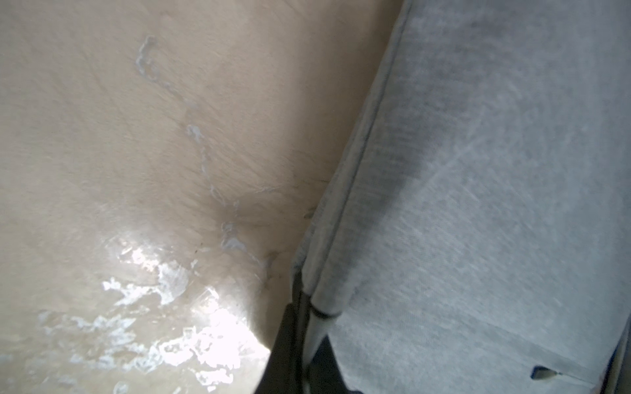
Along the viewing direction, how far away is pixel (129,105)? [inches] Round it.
Around 4 inches
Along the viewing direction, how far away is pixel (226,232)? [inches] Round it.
Around 5 inches
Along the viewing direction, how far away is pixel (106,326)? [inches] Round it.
Around 4 inches
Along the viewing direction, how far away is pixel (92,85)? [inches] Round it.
Around 4 inches
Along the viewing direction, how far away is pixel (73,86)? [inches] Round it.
Around 4 inches
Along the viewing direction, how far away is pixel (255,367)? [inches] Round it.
Around 5 inches
